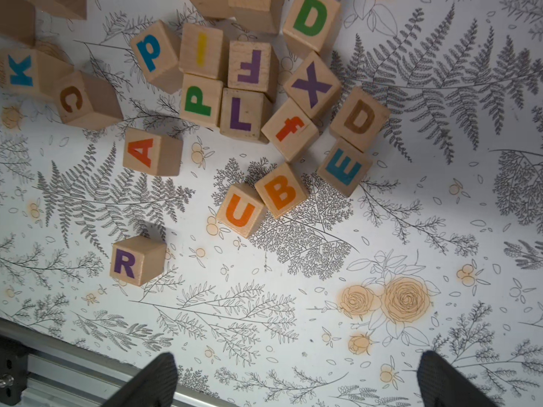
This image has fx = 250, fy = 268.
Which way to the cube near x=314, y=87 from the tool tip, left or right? right
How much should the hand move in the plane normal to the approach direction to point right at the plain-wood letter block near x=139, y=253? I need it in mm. left 129 and down 24
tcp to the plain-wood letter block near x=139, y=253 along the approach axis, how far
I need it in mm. 109
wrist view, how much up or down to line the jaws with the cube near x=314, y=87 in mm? up 90
